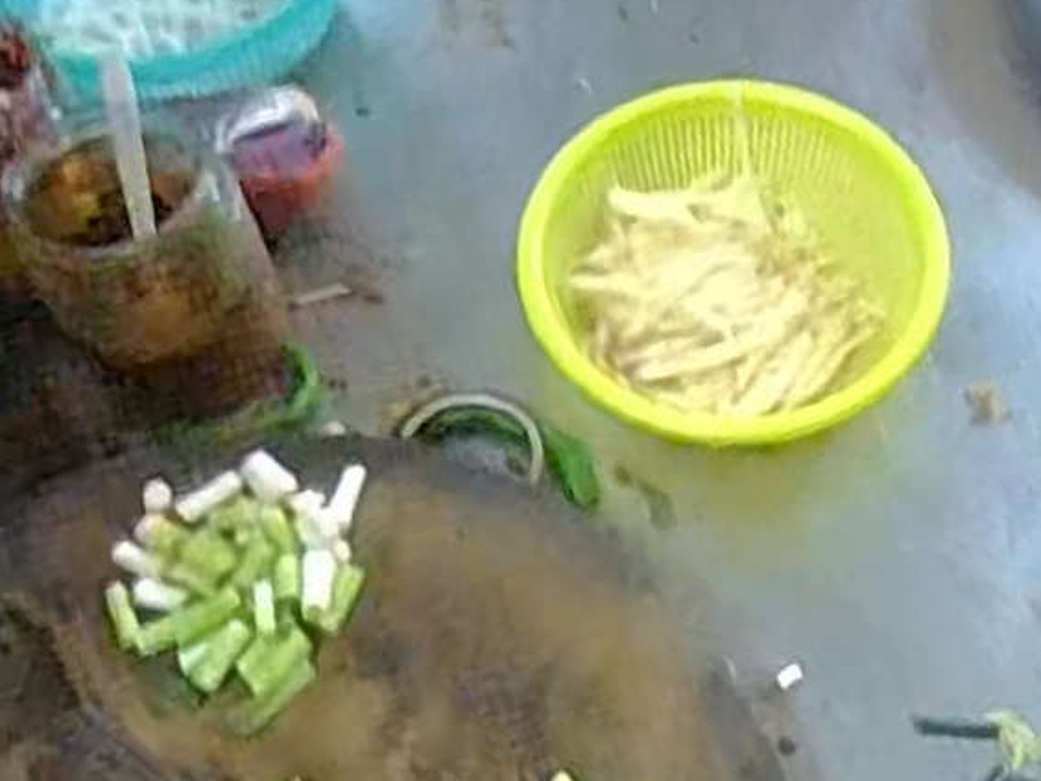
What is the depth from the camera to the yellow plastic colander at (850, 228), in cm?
66.3
